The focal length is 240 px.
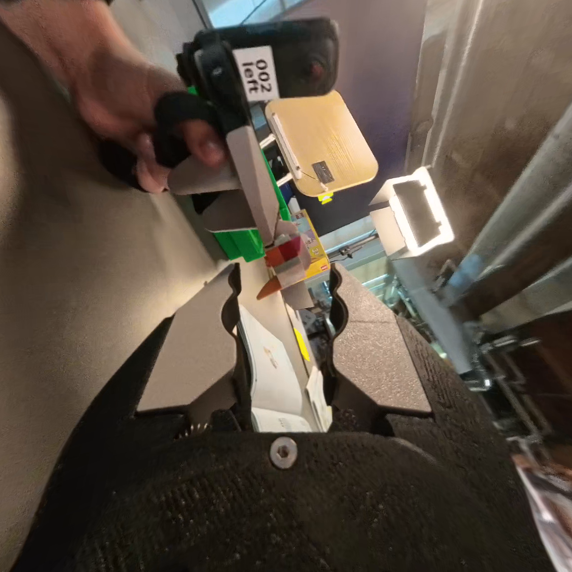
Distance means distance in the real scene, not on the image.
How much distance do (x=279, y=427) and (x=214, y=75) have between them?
0.988 feet

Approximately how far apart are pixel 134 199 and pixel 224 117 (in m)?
0.113

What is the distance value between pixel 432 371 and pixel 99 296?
0.159 metres

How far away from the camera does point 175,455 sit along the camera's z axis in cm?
5.0

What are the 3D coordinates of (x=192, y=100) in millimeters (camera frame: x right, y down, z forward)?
(-53, -106, 137)

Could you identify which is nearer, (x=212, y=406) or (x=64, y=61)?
(x=212, y=406)

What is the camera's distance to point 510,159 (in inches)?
99.37

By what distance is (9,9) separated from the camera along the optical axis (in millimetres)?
134

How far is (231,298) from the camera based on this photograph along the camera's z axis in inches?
4.05

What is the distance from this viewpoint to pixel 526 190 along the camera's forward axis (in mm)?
2076

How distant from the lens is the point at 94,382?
0.112 meters

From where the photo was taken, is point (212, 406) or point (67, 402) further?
point (67, 402)

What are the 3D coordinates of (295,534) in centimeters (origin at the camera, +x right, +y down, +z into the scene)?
(0.2, 4.1, 4.0)

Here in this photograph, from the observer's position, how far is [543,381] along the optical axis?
3.509 metres

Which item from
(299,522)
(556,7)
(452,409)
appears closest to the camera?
(299,522)

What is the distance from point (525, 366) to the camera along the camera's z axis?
12.243ft

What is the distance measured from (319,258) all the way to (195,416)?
0.502 meters

